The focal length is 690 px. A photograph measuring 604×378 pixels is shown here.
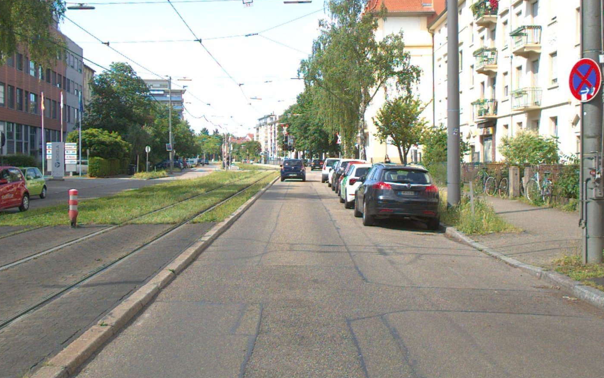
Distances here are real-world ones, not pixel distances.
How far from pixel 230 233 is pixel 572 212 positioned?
888 centimetres

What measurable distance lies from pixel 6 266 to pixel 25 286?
1910mm

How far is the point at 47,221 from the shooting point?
16.5 m

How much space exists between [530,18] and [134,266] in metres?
35.4

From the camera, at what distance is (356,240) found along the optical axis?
1336cm

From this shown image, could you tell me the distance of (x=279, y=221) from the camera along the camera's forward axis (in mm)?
16638

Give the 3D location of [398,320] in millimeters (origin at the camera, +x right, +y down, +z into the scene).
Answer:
(962, 1236, 6939)

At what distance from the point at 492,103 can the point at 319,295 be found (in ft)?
141

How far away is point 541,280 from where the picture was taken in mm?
9670

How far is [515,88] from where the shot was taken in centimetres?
3952

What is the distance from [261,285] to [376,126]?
61001 millimetres

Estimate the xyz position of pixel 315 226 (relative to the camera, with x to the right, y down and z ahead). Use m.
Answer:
(0.32, 0.81, 15.71)

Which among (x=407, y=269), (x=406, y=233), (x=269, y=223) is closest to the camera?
(x=407, y=269)

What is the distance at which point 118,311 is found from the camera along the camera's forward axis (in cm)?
675

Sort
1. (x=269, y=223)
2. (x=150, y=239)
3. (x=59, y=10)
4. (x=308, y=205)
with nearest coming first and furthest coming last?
(x=150, y=239), (x=269, y=223), (x=308, y=205), (x=59, y=10)

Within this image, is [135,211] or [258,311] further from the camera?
[135,211]

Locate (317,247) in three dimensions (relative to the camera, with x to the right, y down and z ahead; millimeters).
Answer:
(270, 970, 12139)

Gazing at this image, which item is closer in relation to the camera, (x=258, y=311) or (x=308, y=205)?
(x=258, y=311)

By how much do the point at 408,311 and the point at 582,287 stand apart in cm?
268

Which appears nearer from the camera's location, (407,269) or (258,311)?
(258,311)

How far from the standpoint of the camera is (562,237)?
13.3m

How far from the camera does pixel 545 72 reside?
37708mm

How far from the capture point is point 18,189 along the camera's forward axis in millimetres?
22300
